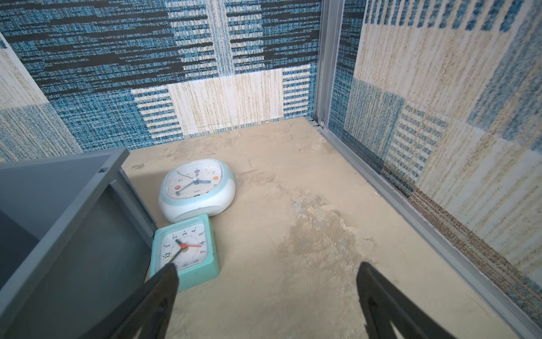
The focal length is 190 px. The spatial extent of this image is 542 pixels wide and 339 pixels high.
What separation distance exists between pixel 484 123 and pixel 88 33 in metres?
0.58

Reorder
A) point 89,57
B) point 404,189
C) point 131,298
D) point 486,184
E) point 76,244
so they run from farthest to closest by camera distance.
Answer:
point 89,57
point 404,189
point 486,184
point 76,244
point 131,298

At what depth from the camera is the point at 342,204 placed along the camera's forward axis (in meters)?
0.28

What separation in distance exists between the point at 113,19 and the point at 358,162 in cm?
50.1

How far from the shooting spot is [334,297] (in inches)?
7.41

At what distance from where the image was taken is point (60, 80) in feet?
1.15

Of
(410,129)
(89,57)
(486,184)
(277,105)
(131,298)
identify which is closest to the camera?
(131,298)

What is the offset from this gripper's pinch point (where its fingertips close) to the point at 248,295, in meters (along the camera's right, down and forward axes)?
(-0.020, 0.069, 0.097)

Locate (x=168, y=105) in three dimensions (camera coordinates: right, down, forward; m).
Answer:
(-0.221, -0.129, 0.424)

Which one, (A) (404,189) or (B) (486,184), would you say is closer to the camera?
(B) (486,184)

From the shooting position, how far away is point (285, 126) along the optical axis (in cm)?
46.9

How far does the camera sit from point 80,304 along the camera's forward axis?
0.439ft

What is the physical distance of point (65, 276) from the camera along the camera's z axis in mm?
127

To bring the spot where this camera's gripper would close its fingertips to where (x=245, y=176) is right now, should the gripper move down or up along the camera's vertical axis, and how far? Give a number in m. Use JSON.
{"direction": "up", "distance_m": 0.036}

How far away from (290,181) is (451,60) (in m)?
0.24

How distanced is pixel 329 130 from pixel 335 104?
2.52 inches

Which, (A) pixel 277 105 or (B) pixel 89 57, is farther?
(A) pixel 277 105

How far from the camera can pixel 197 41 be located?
1.236 feet

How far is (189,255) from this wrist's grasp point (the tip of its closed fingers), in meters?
0.14

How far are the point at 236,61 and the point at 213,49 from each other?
50 millimetres

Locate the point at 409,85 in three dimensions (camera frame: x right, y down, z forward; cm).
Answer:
(19.9, -10.8, 26.8)

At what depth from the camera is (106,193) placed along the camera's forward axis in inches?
6.67

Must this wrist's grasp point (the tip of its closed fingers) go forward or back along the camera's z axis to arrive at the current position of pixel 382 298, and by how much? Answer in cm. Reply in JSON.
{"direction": "back", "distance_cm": 1.8}

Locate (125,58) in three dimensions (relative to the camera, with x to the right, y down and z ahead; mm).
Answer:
(-270, -193, 360)

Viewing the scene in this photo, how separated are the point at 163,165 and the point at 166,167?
12mm

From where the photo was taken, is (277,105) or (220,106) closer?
(220,106)

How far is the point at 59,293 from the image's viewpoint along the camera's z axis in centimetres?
12.2
